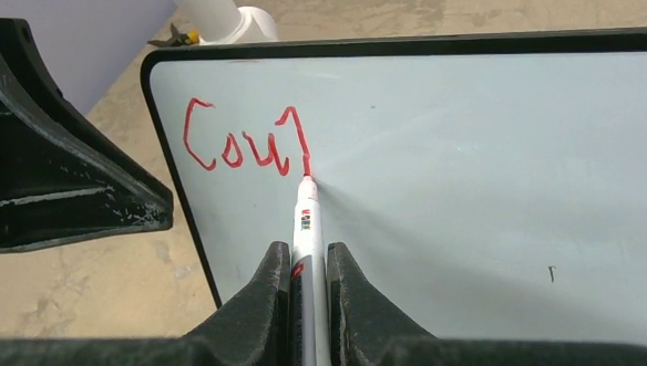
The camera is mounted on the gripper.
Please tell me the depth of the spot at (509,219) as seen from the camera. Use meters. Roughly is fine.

0.17 meters

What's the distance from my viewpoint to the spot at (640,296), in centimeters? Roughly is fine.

16 centimeters

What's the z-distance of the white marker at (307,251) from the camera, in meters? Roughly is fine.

0.14 meters

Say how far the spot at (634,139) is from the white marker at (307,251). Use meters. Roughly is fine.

0.10 meters

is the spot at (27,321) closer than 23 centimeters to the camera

No

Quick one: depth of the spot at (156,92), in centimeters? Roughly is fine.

23 centimeters

